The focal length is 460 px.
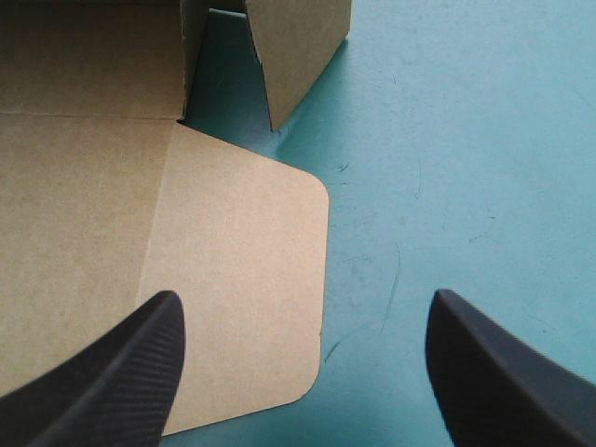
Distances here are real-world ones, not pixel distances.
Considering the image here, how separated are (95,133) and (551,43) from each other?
304mm

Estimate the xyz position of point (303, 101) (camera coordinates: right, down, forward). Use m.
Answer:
(0.004, -0.064, 0.297)

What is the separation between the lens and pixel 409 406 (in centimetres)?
22.6

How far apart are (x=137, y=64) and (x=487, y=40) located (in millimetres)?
235

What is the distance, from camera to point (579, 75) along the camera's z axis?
0.30 metres

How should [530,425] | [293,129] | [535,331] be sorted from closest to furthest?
[530,425], [535,331], [293,129]

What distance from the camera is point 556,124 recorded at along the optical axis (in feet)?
0.94

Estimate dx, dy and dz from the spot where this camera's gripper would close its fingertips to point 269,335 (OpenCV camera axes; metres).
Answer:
(-0.015, 0.037, 0.117)

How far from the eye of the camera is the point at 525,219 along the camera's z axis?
0.26m

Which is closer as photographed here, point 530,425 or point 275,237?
point 530,425

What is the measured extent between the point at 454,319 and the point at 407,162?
7.35 inches

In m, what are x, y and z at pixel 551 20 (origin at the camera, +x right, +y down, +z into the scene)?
(0.175, -0.124, 0.319)

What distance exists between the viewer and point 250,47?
0.31 m

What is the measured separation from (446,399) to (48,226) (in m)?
0.24

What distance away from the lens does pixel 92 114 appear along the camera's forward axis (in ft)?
0.96

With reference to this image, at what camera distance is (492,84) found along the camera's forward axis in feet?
0.98

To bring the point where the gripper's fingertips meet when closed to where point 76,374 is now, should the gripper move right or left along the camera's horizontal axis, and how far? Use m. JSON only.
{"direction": "left", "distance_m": 0.039}

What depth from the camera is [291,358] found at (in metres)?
0.23

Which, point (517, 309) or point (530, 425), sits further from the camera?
point (517, 309)

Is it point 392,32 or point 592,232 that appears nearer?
point 592,232

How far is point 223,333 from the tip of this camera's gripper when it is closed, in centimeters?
12.9

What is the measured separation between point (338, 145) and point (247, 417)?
159mm

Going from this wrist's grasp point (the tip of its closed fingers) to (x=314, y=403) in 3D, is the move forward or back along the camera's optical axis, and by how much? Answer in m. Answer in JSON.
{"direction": "forward", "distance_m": 0.105}

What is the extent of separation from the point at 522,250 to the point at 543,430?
8.21 inches

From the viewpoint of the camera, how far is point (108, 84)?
0.30 meters

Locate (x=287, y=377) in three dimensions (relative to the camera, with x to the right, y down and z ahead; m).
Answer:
(-0.005, 0.088, 0.231)

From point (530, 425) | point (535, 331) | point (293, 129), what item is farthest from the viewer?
point (293, 129)
